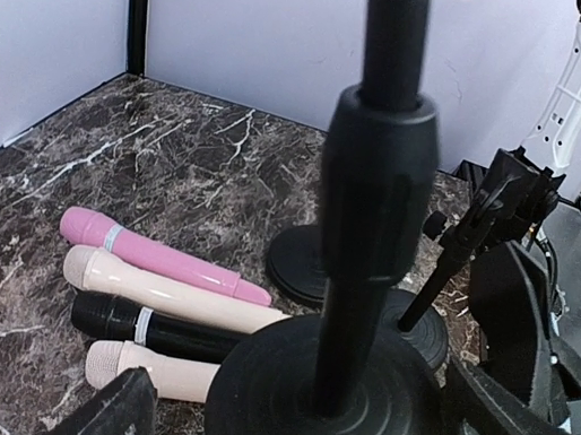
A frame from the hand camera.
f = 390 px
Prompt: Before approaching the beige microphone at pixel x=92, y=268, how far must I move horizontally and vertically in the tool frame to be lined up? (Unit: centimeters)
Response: Move the gripper 18.4 cm to the left and 11.1 cm down.

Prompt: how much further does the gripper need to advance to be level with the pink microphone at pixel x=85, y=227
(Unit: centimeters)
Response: 24.4 cm.

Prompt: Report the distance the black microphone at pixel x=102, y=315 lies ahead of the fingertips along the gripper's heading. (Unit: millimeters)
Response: 154 mm in the pointing direction.

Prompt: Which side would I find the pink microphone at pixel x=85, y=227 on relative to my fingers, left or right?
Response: Left for the pink microphone at pixel x=85, y=227.

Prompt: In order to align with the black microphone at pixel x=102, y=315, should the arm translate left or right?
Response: left

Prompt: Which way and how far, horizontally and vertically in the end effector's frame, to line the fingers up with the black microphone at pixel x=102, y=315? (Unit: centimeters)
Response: To line the gripper up with the black microphone at pixel x=102, y=315 in its own frame, it should move 16.1 cm to the left and 13.0 cm down.

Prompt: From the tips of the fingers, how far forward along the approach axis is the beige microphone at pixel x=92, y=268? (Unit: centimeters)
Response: I'd say 19.5 cm.

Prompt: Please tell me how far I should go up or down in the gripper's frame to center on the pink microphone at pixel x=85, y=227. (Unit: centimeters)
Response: For the arm to point straight at the pink microphone at pixel x=85, y=227, its up/down shift in the gripper's own frame is 9.8 cm down.

